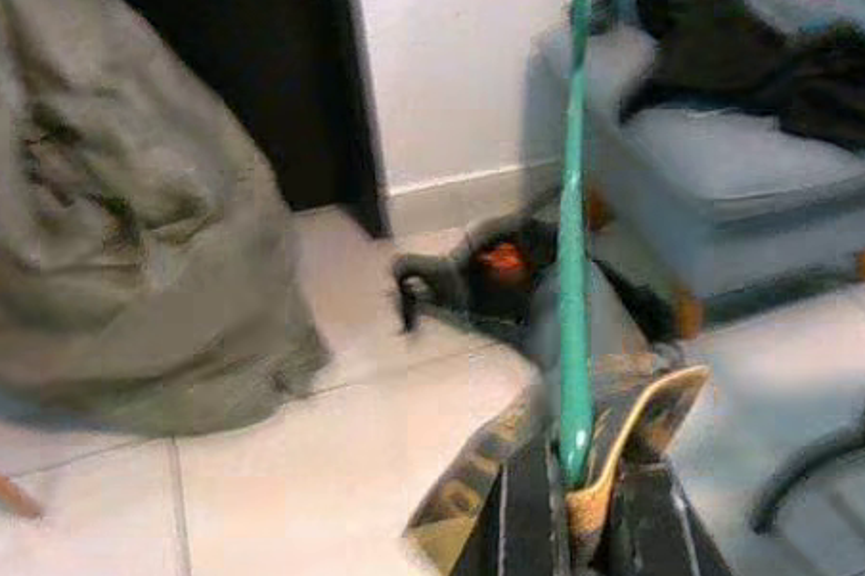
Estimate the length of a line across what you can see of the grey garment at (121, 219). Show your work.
Real size ≈ 53.5 cm
Edge pixels: (121, 2), (121, 425)
Size in the image = 425 - 2 = 423 px
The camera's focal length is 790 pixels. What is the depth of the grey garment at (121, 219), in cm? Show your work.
Depth = focal length · real size / size in the image = 790 · 53.5 / 423 = 99.9 cm
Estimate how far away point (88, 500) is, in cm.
102.2
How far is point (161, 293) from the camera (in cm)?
92.0
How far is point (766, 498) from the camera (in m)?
1.011
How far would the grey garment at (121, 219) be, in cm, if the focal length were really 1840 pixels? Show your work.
Depth = focal length · real size / size in the image = 1840 · 53.5 / 423 = 232.7 cm
